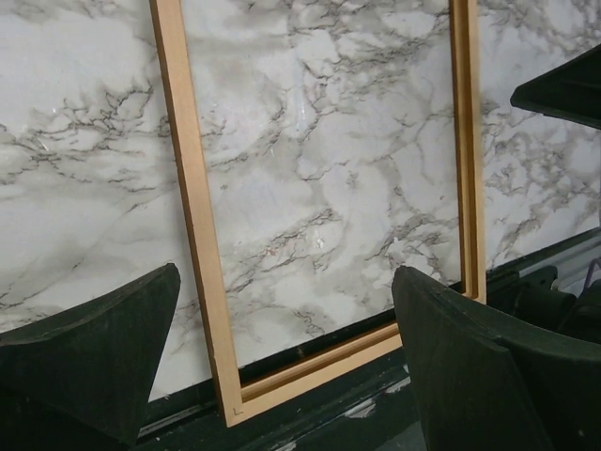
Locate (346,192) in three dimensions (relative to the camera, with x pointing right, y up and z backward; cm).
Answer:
(4.2, 3.6, -34.9)

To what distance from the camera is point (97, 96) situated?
23.7 centimetres

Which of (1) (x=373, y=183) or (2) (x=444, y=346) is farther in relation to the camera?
(1) (x=373, y=183)

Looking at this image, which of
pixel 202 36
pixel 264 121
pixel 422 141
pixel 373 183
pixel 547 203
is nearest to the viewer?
pixel 202 36

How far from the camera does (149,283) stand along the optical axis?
0.120 m

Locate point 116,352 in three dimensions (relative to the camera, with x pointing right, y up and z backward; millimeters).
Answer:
(-50, -33, -98)

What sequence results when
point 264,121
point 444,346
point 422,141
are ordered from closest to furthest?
point 444,346
point 264,121
point 422,141

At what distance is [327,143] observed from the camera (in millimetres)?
333

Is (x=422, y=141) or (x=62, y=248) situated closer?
(x=62, y=248)

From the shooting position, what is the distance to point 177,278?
149 millimetres

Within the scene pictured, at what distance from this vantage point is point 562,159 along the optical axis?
0.555 m

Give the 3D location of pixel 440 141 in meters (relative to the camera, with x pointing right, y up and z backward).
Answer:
(0.154, 0.099, -0.410)

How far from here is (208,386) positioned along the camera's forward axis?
0.975 feet

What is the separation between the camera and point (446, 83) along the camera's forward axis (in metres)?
0.407

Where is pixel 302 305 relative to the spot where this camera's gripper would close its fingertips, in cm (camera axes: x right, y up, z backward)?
(0.6, -5.0, -18.5)

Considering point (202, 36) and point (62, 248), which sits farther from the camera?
point (202, 36)

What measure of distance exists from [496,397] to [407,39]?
1.250 ft

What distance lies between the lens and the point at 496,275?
19.32 inches

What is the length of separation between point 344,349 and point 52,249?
0.839ft

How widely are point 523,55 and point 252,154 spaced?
414mm

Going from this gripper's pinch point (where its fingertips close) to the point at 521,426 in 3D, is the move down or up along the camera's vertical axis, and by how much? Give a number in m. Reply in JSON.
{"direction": "down", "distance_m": 0.017}

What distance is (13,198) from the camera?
220 millimetres

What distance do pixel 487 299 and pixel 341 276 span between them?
9.62 inches

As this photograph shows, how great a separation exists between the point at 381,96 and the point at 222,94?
0.537 ft

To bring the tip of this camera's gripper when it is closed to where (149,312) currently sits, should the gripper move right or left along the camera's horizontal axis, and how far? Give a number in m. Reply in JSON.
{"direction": "left", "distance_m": 0.044}

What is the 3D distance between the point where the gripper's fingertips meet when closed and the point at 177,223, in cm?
15.1

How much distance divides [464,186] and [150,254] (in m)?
0.347
